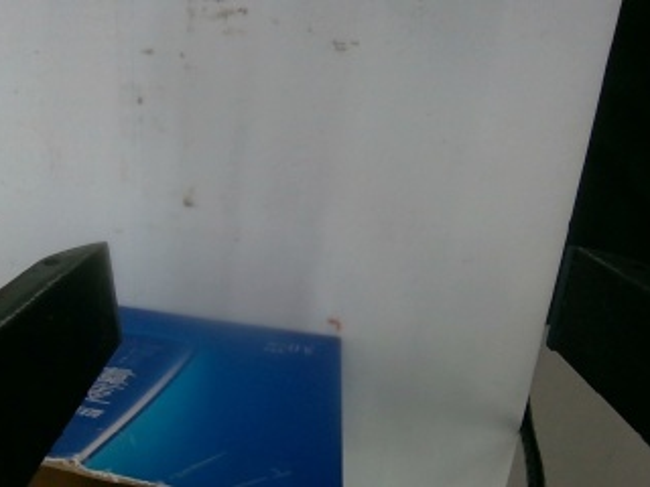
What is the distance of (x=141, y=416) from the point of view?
211 mm

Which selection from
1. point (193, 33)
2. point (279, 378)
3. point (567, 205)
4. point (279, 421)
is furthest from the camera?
point (567, 205)

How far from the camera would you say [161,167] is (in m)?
0.30

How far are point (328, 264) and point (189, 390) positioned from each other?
0.13 m

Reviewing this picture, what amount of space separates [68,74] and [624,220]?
0.39 metres

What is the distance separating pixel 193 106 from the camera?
290 mm

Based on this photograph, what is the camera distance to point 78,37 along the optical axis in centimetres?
28.1

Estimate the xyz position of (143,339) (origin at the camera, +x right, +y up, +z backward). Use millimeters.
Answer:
(-120, -64, -282)

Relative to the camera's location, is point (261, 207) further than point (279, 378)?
Yes

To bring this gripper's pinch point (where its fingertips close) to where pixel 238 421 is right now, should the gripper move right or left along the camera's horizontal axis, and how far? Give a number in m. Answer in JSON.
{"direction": "left", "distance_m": 0.044}

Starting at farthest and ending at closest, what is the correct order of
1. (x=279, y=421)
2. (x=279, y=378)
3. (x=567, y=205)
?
(x=567, y=205) > (x=279, y=378) > (x=279, y=421)

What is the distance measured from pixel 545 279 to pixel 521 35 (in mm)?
158

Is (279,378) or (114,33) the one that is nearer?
(279,378)

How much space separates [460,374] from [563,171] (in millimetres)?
156

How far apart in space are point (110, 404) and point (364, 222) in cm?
18.9

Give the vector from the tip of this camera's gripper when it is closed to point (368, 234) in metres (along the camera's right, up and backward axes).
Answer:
(0.029, 0.014, -0.193)

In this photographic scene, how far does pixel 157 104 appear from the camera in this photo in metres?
0.29

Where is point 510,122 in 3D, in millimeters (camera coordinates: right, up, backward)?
(117, 77, -289)

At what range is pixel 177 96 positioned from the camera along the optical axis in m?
0.29

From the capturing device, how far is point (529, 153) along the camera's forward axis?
0.29 metres

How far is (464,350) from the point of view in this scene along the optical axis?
326mm

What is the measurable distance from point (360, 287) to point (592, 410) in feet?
0.65

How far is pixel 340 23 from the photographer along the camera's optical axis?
0.28 m

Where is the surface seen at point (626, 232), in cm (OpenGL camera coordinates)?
(20.2, 0.8, -31.3)

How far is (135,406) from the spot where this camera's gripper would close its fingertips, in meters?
0.16

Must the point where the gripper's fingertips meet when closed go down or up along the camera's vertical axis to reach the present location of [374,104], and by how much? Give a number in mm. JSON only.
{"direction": "up", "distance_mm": 97}
